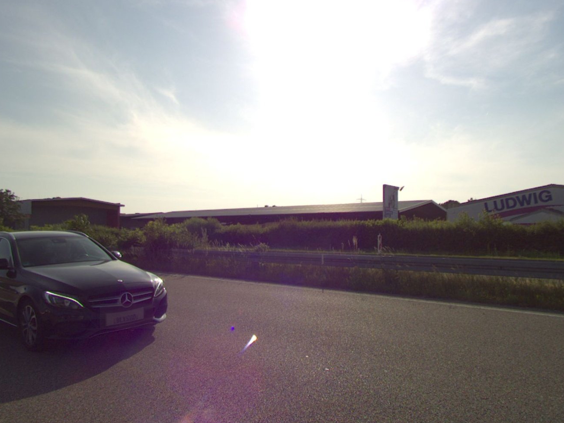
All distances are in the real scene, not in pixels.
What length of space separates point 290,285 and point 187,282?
283 centimetres

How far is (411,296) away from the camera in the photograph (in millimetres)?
9027

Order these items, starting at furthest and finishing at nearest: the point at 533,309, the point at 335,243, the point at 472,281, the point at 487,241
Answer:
the point at 335,243 > the point at 487,241 > the point at 472,281 > the point at 533,309

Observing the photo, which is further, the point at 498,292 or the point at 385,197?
the point at 385,197

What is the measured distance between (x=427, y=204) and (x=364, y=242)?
48.6 meters

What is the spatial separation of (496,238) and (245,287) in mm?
24035

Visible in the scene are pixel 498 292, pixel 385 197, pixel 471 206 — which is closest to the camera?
pixel 498 292

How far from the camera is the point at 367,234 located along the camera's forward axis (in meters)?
34.7

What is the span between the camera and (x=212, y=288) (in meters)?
10.6

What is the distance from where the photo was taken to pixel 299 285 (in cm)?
1084

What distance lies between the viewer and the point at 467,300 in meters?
8.51

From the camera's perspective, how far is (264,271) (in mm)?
12324

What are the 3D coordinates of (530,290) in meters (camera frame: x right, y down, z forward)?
(4.82, 1.50, 8.63)

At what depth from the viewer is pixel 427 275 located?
396 inches

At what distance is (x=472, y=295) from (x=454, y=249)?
2414cm

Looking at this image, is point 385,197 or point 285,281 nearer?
point 285,281

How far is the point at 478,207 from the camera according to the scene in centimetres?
4948

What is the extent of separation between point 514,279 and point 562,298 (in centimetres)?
150

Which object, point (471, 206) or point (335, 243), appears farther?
point (471, 206)

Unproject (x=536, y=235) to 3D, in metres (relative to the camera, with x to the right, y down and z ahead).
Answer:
(15.77, 1.46, 27.73)

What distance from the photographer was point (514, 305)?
26.1 feet

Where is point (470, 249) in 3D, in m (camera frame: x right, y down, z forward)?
(12.84, 2.55, 30.24)

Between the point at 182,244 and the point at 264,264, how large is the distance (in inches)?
160
